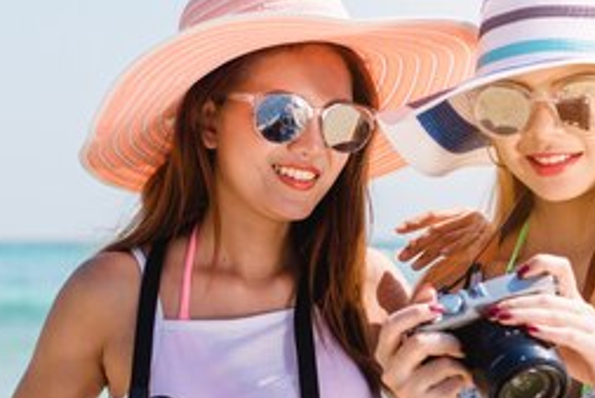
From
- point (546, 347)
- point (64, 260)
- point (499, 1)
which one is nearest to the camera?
point (546, 347)

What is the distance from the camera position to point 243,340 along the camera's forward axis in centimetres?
260

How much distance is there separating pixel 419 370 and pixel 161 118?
921mm

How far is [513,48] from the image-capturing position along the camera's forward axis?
2352mm

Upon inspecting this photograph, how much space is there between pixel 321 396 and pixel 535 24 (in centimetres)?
66

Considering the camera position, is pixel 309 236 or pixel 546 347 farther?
pixel 309 236

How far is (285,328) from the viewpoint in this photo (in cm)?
262

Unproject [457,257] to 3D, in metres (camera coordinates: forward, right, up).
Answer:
(2.56, 0.25, -0.09)

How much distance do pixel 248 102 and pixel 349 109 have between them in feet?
0.55

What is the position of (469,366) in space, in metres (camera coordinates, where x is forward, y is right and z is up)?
(2.09, 0.22, -0.21)

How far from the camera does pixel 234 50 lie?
270cm

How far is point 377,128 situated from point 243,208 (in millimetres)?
267

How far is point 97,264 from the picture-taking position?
264 cm

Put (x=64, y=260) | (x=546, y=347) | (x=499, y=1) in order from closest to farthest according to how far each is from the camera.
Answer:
(x=546, y=347) → (x=499, y=1) → (x=64, y=260)

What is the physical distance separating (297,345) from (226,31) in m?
0.51

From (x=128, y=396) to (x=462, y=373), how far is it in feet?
2.04

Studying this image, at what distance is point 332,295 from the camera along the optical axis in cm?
266

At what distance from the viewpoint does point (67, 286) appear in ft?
8.50

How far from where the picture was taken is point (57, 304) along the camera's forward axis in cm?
262

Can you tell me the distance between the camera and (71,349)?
2.61 m

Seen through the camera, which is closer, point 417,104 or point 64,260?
point 417,104

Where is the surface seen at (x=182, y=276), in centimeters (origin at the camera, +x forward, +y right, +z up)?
(267, -19, -13)

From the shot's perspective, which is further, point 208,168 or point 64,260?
point 64,260
